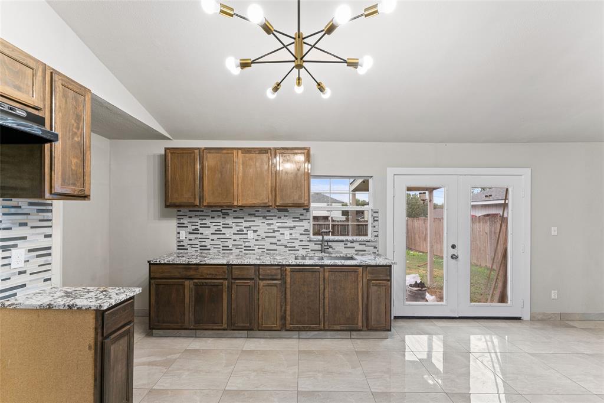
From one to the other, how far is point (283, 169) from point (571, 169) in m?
3.93

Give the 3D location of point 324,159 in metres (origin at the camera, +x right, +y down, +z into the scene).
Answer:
(0.31, -0.57, 4.37)

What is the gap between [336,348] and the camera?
11.2ft

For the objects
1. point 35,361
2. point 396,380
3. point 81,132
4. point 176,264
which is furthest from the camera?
point 176,264

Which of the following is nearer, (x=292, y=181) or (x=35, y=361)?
(x=35, y=361)

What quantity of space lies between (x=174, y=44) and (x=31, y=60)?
104 cm

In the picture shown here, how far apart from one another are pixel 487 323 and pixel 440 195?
5.75 ft

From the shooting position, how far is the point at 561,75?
3.00 m

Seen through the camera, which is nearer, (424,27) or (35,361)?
(35,361)

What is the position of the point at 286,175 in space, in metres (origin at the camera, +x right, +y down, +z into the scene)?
(-0.18, -0.31, 3.97)

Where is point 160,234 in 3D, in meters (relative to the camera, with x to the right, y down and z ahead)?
(-1.88, 0.43, 4.30)

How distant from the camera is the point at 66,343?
1909 mm

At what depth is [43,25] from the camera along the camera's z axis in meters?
2.21

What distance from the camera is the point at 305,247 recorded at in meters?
4.34

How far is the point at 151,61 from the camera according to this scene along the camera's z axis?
2.84m

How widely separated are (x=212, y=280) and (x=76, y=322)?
1.76 meters

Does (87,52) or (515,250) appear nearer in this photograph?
(87,52)

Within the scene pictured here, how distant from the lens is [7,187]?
2.01m

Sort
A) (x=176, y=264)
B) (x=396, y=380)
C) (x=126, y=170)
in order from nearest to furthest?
(x=396, y=380) → (x=176, y=264) → (x=126, y=170)

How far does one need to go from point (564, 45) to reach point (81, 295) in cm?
407

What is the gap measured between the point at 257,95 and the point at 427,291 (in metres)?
3.33

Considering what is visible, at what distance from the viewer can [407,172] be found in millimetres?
4371

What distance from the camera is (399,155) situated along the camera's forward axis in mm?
4406
